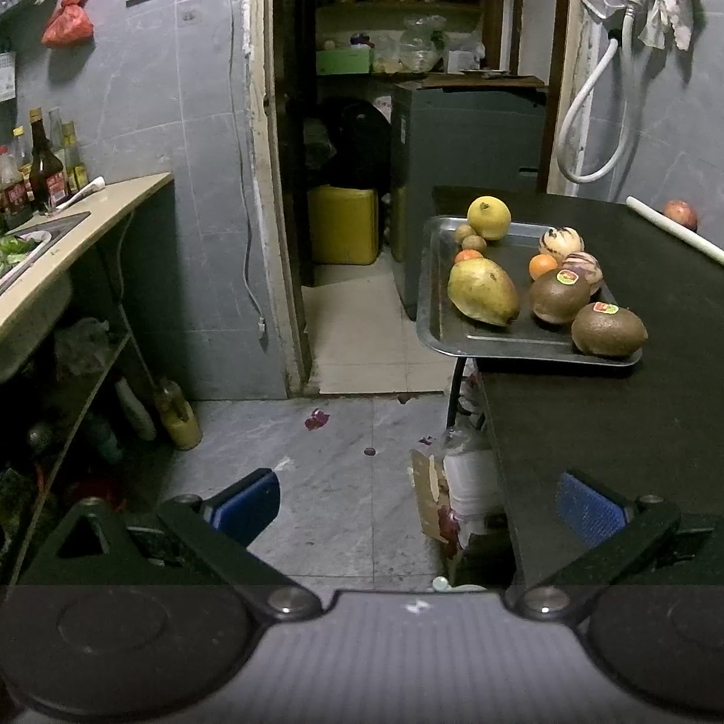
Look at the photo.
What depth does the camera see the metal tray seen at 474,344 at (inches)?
It's about 15.0 inches away.
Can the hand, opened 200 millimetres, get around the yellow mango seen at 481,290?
yes
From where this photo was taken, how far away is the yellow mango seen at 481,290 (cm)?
37.8 centimetres from the camera.
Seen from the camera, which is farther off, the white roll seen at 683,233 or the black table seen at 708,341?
I think the white roll.
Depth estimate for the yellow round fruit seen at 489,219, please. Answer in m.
Depth: 0.513 metres.
